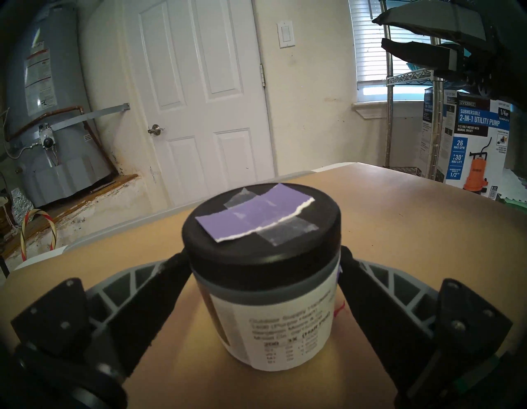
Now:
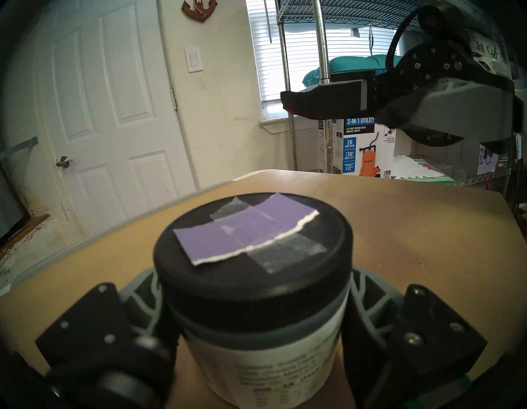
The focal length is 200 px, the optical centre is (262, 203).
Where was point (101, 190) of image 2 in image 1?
[187, 160]
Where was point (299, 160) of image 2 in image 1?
[392, 153]
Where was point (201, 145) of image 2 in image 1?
[285, 126]
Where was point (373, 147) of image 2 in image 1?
[484, 154]
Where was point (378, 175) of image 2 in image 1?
[484, 189]
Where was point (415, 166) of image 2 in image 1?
[518, 186]
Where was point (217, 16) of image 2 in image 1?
out of view
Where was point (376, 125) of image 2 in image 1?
[490, 129]
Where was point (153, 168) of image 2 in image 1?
[236, 145]
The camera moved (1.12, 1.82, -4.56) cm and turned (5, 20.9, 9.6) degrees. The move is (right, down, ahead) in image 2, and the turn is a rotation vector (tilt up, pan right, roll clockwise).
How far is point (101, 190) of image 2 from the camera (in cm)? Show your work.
Same point in image 1: (187, 160)
Lens distortion: too large to triangulate
Estimated depth ~ 106.3 cm
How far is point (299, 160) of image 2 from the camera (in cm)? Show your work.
Same point in image 1: (392, 153)
Lens distortion: too large to triangulate
Estimated depth ~ 105.0 cm
